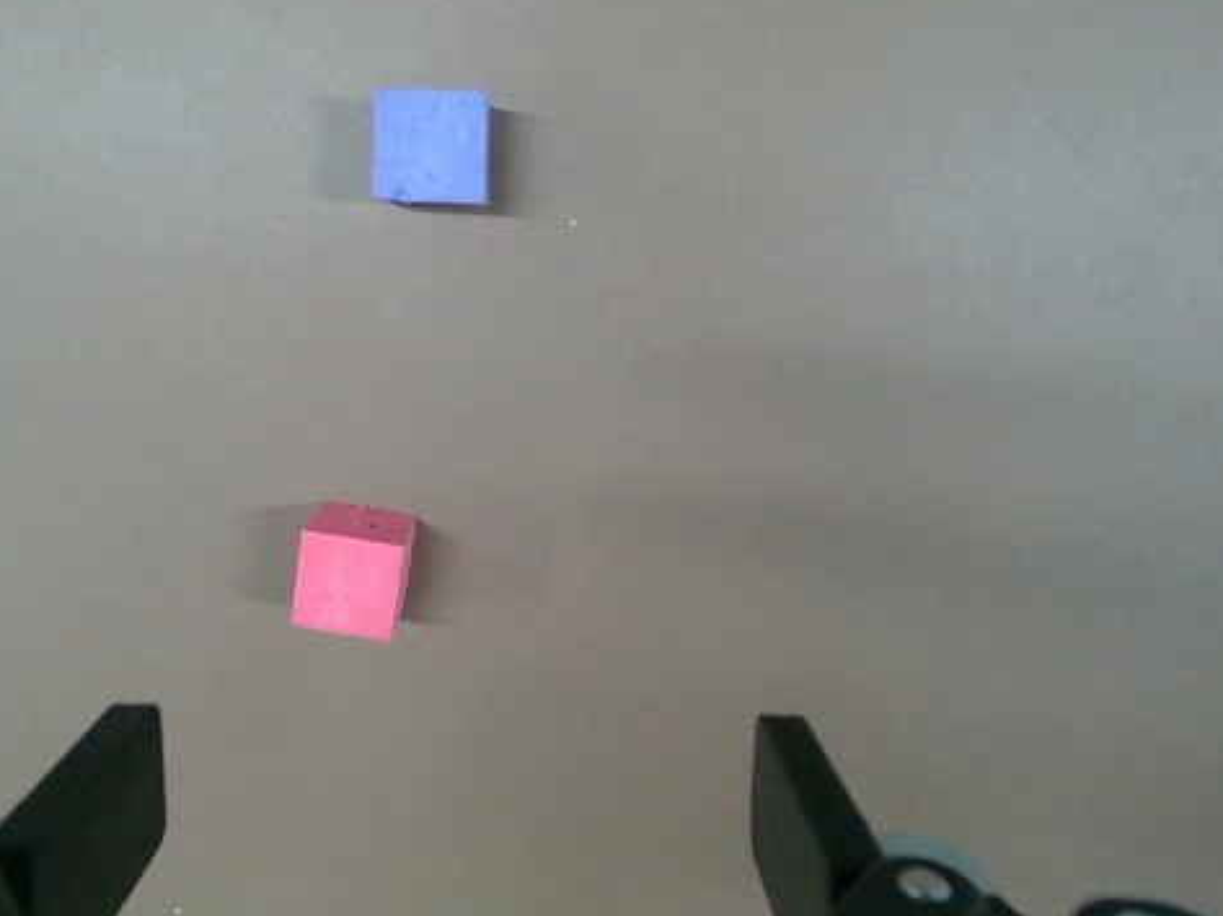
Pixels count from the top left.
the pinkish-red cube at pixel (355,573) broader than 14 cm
No.
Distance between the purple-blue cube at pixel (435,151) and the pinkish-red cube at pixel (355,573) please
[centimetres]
24.3 cm.
